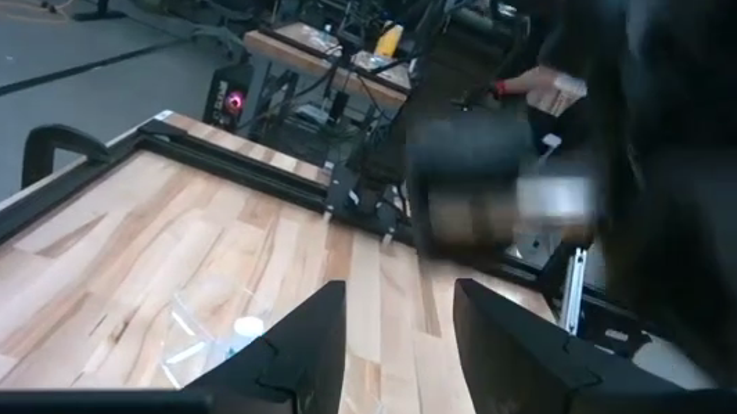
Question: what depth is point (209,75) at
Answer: 389.0cm

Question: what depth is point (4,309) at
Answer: 37.4cm

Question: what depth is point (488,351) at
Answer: 8.3cm

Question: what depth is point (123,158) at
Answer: 64.8cm

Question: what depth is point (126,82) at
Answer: 309.5cm

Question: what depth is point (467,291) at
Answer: 9.7cm

